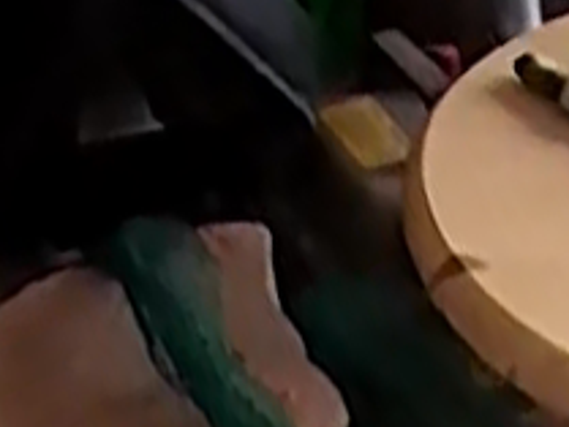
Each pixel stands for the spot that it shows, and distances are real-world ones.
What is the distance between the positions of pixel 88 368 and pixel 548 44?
14.15 inches

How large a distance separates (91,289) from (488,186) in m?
0.430

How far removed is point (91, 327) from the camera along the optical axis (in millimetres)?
897

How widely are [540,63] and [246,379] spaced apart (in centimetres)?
28.4

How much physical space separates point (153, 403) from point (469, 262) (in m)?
0.370

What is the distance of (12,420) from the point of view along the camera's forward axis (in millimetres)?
855

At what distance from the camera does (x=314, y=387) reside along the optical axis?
0.877m

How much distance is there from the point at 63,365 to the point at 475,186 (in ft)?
1.297

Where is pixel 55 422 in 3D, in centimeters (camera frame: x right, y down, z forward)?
(-12.0, 11.0, 85.1)

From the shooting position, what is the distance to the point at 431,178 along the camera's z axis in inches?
21.36

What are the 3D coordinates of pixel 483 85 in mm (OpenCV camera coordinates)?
(73, -47, 605)

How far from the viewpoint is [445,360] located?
3.060ft

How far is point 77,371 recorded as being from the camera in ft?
2.869

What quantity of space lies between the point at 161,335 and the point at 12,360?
0.083 metres

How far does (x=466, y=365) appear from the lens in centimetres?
93.1

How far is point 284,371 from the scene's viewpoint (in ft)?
2.874

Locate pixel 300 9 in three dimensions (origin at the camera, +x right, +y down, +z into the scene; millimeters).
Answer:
(11, -133, 1063)

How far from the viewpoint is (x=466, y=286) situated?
19.99 inches
